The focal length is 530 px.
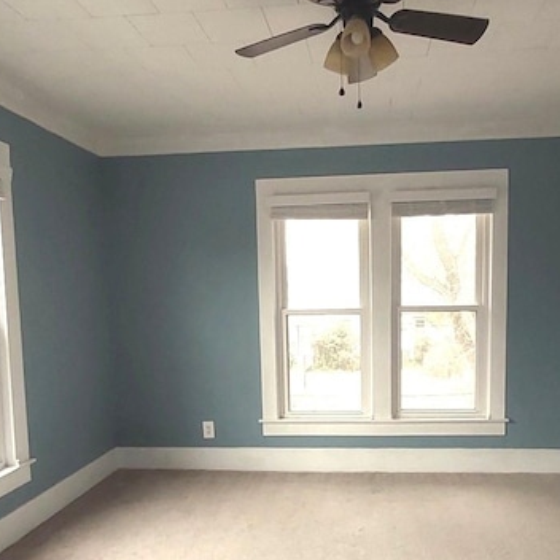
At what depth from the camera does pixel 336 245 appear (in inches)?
155

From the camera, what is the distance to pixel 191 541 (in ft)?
9.17

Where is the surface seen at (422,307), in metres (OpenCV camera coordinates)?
(1.05, 0.22, 3.81)

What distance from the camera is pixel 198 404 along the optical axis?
402 cm

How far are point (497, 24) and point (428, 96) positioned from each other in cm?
89

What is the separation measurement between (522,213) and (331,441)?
2.15 metres

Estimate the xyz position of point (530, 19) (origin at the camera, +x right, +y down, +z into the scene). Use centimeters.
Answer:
(108, -110, 231)

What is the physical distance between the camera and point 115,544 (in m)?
2.79

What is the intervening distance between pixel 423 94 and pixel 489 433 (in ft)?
7.72

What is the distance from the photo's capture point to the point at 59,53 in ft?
8.85

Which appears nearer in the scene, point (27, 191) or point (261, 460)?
point (27, 191)

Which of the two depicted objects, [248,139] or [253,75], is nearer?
[253,75]

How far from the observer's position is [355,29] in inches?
70.4

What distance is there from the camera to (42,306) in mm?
3299

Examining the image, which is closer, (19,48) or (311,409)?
(19,48)

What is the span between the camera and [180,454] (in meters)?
4.02

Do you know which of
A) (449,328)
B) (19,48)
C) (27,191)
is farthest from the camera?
(449,328)

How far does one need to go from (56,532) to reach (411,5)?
3234 millimetres

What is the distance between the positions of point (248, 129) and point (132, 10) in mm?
1668

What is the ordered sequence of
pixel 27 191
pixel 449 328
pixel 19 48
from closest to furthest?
pixel 19 48 < pixel 27 191 < pixel 449 328

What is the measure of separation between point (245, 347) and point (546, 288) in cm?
223

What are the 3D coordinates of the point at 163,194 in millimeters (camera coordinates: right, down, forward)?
(-868, -617, 4084)

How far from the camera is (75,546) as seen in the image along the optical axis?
279 centimetres
